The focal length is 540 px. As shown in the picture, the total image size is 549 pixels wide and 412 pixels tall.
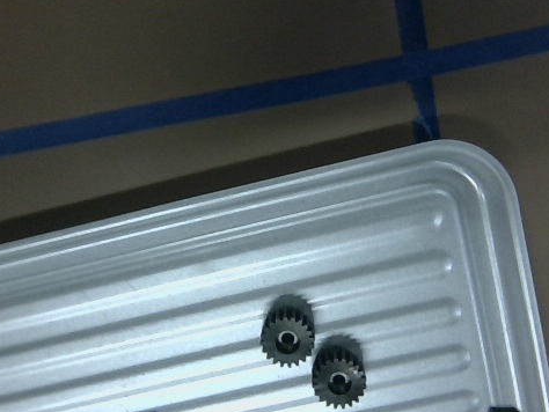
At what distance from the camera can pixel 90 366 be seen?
225 mm

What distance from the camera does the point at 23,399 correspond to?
0.745ft

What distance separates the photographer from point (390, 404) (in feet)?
0.727

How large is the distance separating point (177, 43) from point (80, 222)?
0.269ft

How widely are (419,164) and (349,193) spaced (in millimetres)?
30

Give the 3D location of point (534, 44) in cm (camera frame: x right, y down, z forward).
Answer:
(10.0, -6.2, 20.8)

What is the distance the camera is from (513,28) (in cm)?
20.7

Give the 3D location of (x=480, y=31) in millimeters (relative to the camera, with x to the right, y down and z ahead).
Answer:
(79, -67, 208)

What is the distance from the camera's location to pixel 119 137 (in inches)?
8.54

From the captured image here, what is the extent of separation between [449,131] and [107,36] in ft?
0.456

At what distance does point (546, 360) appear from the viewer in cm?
20.6

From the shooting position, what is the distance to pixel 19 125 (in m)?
0.218

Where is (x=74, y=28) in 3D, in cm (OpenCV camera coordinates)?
(-7.8, -6.9, 21.4)

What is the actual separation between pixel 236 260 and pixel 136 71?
3.34 inches

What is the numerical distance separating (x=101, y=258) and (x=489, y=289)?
0.158 m

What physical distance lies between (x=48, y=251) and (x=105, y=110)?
0.202 feet

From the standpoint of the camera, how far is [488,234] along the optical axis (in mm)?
213

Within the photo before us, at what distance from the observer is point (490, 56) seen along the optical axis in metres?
0.209
